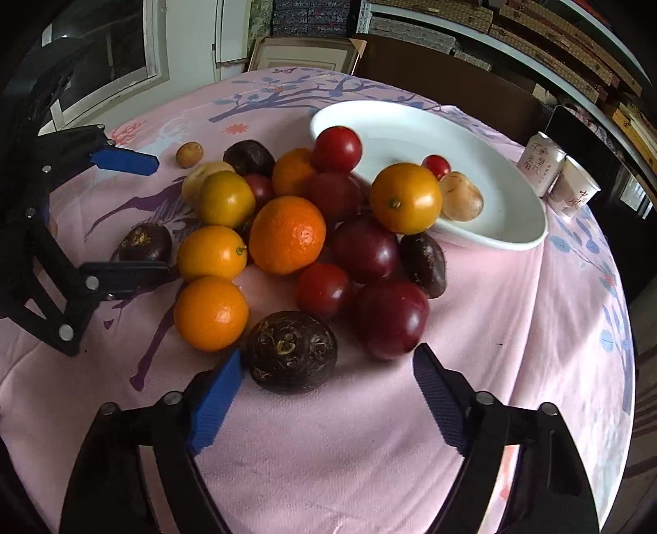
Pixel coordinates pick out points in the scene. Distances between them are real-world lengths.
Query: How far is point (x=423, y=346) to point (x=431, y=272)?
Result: 4.3 centimeters
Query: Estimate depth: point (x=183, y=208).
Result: 17.3 centimeters
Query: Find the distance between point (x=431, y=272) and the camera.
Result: 12.6 centimeters
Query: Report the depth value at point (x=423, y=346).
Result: 10.2 centimeters
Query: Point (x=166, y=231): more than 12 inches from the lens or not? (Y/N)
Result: N
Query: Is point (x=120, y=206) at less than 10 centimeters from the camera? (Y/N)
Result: N
